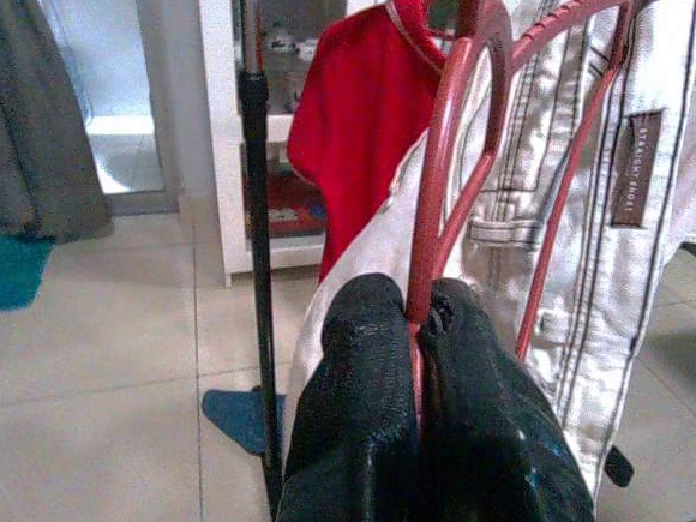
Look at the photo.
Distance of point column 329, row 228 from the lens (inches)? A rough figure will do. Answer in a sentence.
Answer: From the viewpoint of this photo, point column 329, row 228 is 30 in away.
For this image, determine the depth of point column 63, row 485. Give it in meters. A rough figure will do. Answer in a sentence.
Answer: The estimated depth of point column 63, row 485 from the camera is 0.89 m.
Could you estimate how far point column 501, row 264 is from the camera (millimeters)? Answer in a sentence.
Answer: The z-distance from the camera to point column 501, row 264 is 251 mm.
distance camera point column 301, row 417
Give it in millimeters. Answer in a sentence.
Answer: The estimated depth of point column 301, row 417 from the camera is 70 mm.
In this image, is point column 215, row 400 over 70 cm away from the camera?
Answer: Yes
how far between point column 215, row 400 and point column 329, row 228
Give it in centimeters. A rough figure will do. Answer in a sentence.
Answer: Point column 215, row 400 and point column 329, row 228 are 50 cm apart.
